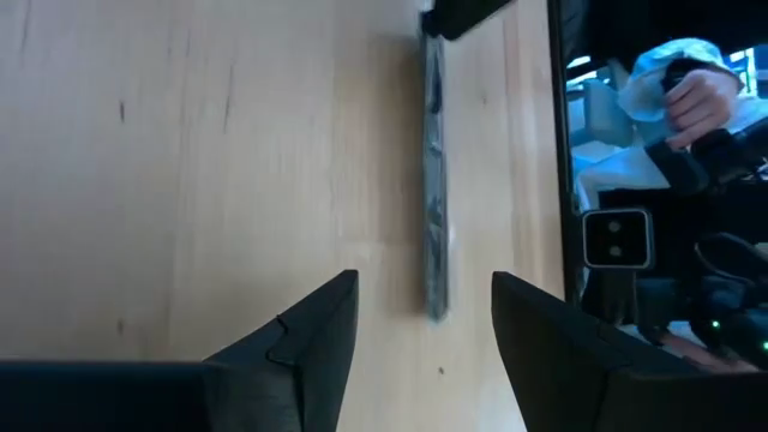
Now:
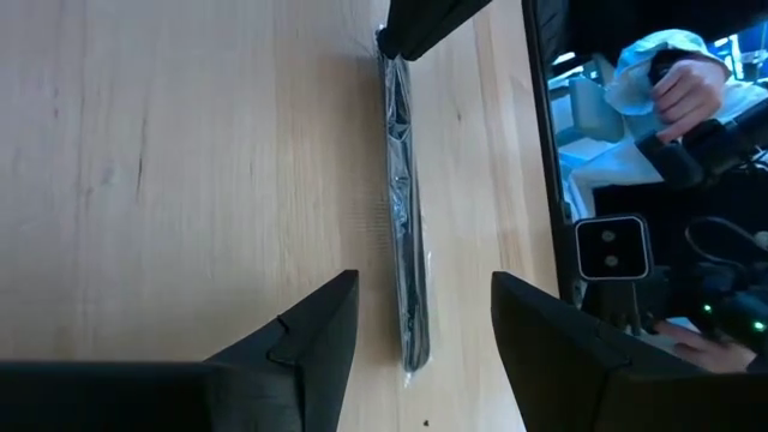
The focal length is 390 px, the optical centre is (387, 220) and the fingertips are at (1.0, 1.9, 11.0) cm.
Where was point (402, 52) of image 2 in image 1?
[443, 31]
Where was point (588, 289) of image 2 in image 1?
[591, 276]
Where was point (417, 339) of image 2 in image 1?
[440, 298]
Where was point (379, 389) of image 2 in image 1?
[405, 335]
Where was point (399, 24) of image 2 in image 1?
[444, 5]
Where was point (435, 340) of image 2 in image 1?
[454, 301]
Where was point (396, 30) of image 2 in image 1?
[442, 11]
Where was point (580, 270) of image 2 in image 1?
[584, 258]
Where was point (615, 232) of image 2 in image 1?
[620, 223]
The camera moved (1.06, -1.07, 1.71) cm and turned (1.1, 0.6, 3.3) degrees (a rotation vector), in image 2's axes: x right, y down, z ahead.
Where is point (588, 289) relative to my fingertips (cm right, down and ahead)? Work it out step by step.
Same point in image 1: (591, 276)
Lens distortion: small, but the parallax is too slight for a reliable depth
Depth by eye: about 29.4 cm
Right of the camera: about 15.3 cm
Down from the camera: about 5.3 cm
From the fingertips = (right, down, depth) - fingertips = (15.3, 5.3, 29.4) - (1.0, 1.9, 11.0) = (14.3, 3.4, 18.4) cm
Between the fingers? no
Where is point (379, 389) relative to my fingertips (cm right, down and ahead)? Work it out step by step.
Same point in image 1: (405, 335)
Lens distortion: small
With the camera's turn undone = (405, 335) rotated by (-1.1, -0.6, -3.3) degrees = (408, 342)
Parallax in y = 342 - 389 = -47 px
Pixels from centre = 342 - 220 = 122 px
Depth = (focal length * move down - pixels from centre * move ahead) / parallax = (390 * (-1.07) - 122 * 1.71) / (-47) = (-417.3 - 208.62) / (-47) = -625.92 / (-47) = 13.3 cm
Right of the camera = (x - centre x) * depth / focal length = (379 - 387) * 13.3 / 390 = -0.3 cm
Down from the camera = (y - centre y) * depth / focal length = (389 - 220) * 13.3 / 390 = 5.8 cm
From the fingertips = (right, down, depth) - fingertips = (-0.3, 5.8, 13.3) - (1.0, 1.9, 11.0) = (-1.3, 3.9, 2.3) cm
Between the fingers? no
